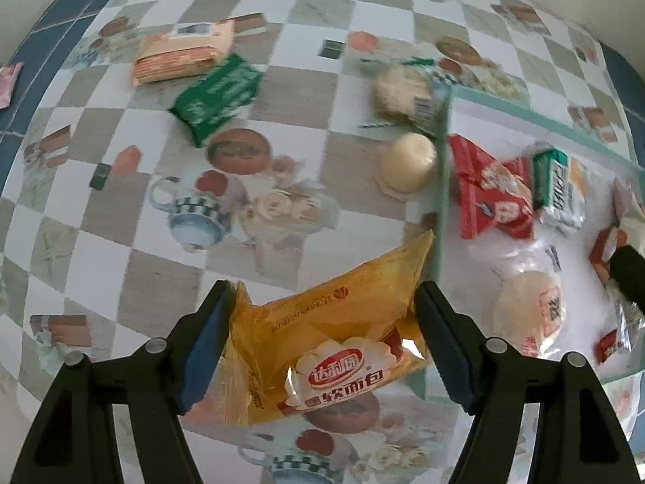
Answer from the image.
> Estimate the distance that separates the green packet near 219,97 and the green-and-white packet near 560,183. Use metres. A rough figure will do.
Approximately 0.29 m.
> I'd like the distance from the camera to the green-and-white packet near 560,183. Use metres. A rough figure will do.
Close to 0.20 m.
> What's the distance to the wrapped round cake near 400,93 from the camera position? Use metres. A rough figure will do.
About 0.23 m.
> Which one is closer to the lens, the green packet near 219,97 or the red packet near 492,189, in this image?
The red packet is closer to the camera.
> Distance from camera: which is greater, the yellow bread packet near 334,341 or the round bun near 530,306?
The round bun.
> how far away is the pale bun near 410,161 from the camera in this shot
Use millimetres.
Roughly 194 mm.
